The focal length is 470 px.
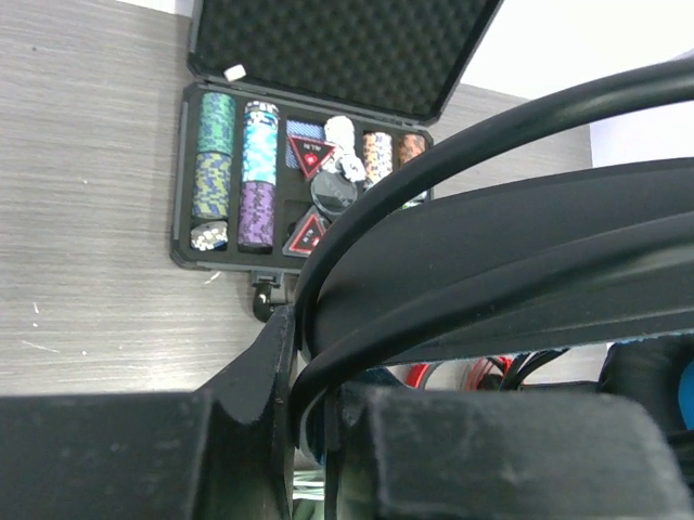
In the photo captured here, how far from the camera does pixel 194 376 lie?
20.68 inches

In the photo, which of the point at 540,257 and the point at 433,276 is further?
the point at 433,276

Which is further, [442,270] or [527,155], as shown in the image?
[527,155]

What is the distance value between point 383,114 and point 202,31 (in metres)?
0.25

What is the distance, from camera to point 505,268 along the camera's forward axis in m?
0.07

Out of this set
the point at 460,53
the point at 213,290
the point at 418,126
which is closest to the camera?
the point at 213,290

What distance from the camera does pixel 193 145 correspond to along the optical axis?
19.96 inches

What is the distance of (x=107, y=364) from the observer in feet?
1.60

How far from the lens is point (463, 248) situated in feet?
0.29

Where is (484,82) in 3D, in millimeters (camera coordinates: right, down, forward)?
(226, -293, 791)

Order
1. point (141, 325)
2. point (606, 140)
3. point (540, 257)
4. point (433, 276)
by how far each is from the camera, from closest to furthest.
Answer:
point (540, 257) < point (433, 276) < point (141, 325) < point (606, 140)

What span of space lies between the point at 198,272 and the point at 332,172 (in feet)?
0.66

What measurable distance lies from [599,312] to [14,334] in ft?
1.76

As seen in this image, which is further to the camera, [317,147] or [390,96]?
[390,96]

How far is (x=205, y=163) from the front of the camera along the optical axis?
49.7 cm

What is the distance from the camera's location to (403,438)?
3.5cm

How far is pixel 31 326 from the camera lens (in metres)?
0.46

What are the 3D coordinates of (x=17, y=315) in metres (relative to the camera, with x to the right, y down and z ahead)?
(-0.337, 0.057, 0.455)

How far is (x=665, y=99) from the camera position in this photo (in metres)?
0.08

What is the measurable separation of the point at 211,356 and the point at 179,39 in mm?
393

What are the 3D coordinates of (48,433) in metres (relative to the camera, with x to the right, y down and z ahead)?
(-0.022, 0.013, 0.033)

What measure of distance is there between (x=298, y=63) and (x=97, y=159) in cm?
25.8

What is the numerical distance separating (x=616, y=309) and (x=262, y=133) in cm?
49.8
